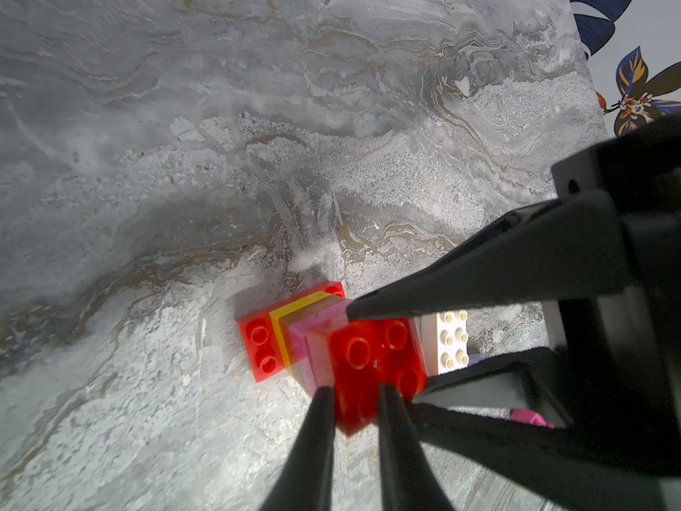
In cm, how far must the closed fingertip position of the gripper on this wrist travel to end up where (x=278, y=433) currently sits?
9.4

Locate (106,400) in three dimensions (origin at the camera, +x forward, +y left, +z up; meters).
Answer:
(0.134, 0.102, -0.059)

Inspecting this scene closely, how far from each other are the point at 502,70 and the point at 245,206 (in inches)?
10.66

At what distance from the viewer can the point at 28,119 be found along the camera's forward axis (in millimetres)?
121

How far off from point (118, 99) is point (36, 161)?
0.130 ft

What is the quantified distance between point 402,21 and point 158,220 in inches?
8.26

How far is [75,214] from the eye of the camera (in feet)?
0.421

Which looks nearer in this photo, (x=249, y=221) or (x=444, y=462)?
(x=249, y=221)

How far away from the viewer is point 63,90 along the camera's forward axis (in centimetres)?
12.5

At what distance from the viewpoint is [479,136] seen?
0.243m

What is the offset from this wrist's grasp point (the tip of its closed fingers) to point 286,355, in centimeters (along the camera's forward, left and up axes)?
(4.1, 3.1, 0.3)

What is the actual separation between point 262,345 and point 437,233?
0.149 m

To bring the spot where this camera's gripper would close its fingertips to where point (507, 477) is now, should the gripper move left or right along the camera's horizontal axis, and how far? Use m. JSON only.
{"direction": "right", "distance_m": 0.046}

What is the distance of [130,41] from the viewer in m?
0.135

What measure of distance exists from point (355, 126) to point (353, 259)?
0.273 feet

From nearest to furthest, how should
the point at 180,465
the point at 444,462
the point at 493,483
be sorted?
1. the point at 180,465
2. the point at 444,462
3. the point at 493,483

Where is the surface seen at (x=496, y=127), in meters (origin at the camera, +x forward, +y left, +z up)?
(0.254, -0.147, 0.112)

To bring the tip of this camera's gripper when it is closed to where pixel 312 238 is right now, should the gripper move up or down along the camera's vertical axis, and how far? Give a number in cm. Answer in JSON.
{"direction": "up", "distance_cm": 5.6}

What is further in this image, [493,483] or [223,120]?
[493,483]

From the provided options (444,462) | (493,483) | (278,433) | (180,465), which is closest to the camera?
(180,465)

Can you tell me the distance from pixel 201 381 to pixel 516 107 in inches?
13.20

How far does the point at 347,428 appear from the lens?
7.7 centimetres

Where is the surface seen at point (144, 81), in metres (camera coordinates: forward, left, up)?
(0.137, 0.093, 0.077)

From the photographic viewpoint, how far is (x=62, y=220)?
0.127 meters

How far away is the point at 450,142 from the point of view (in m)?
0.227

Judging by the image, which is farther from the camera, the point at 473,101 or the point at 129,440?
the point at 473,101

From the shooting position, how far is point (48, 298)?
0.125 m
